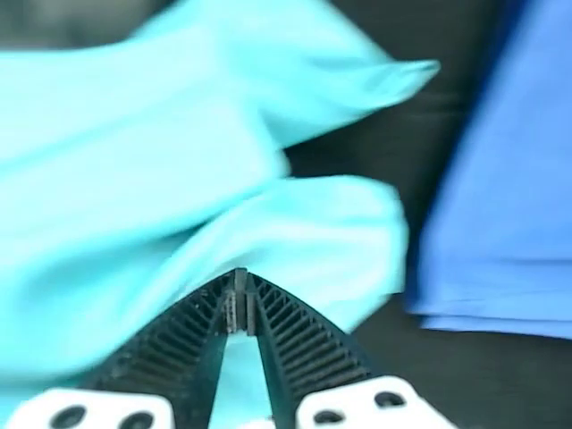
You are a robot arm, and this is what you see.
Operator: Depth check: which is nearer the camera, the point at (200, 240) or the point at (443, 281)? Answer in JSON.
Robot: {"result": "point at (200, 240)"}
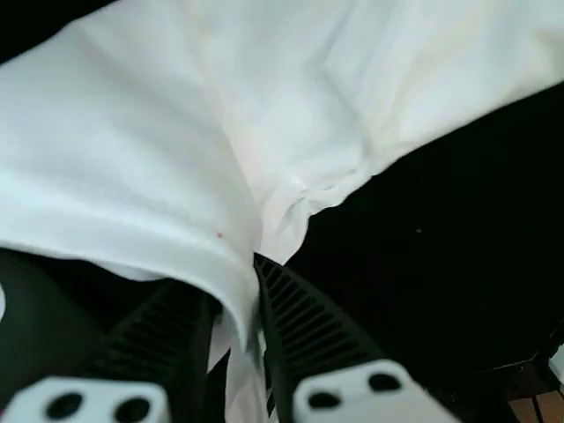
Operator: Depth check: which is nearer the camera, the point at (428, 331) or the point at (426, 206)? Answer in JSON.
Robot: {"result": "point at (426, 206)"}
